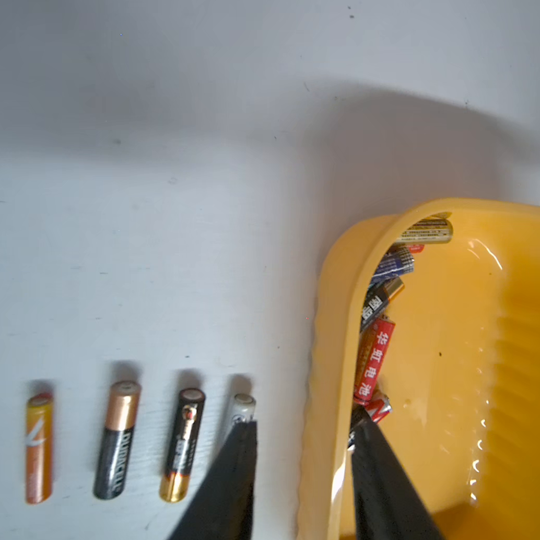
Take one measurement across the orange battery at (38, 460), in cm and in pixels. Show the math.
True size ≈ 4.6 cm
Opposite edges: (38, 503), (39, 394)
Apparent size = √((39 - 38)² + (503 - 394)²) = 109 px
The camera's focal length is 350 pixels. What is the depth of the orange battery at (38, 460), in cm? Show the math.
Depth = focal length × true size / apparent size = 350 × 4.6 / 109 = 14.8 cm
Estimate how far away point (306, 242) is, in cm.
19.8
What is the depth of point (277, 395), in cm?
20.1
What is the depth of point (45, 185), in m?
0.155
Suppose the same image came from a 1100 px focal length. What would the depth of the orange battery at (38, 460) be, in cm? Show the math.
Depth = focal length × true size / apparent size = 1100 × 4.6 / 109 = 46.4 cm
